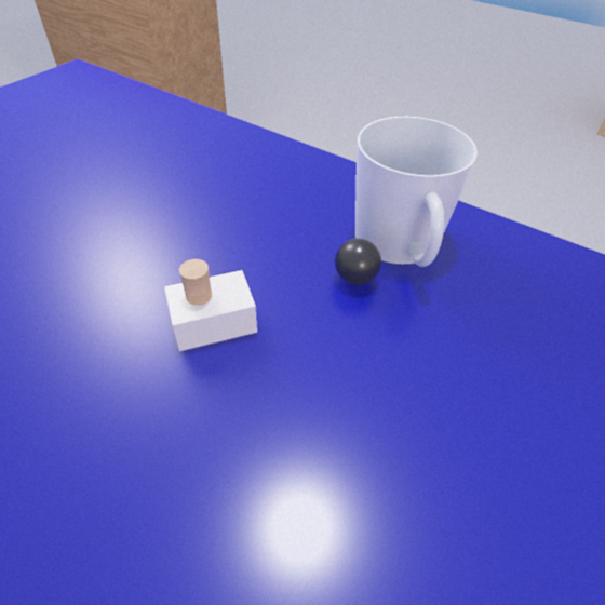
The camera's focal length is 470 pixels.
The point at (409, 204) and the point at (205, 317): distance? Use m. 0.183 meters
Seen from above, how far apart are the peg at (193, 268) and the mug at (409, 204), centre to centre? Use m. 0.205 meters
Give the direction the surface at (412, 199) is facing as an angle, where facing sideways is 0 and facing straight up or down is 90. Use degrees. 5°
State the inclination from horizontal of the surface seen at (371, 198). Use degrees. 85°
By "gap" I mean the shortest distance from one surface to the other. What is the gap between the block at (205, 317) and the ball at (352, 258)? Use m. 0.079 meters
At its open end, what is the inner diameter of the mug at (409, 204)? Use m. 0.094 meters
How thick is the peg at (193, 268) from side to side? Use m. 0.020 meters
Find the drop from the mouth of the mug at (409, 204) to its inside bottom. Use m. 0.093 meters
